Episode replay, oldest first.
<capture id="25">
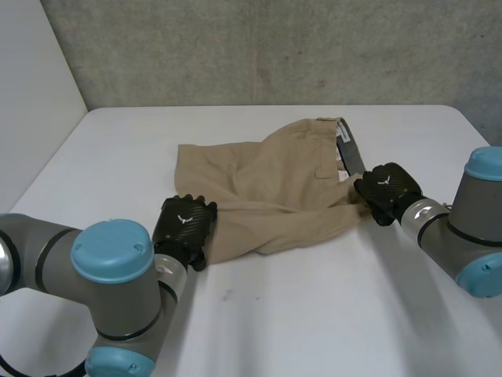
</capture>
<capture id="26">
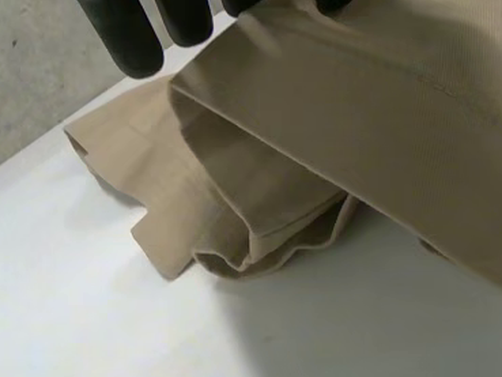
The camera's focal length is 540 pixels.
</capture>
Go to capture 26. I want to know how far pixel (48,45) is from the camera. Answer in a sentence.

The camera is 64.1 cm from pixel (48,45).

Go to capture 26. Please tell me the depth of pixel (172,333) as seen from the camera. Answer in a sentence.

The camera is 28.8 cm from pixel (172,333).

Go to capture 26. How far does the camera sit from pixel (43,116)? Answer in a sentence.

It's about 66.4 cm away.

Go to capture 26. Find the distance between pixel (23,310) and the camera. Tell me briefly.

Depth: 36.4 cm.

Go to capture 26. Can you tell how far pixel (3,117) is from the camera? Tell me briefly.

65.3 cm or so.

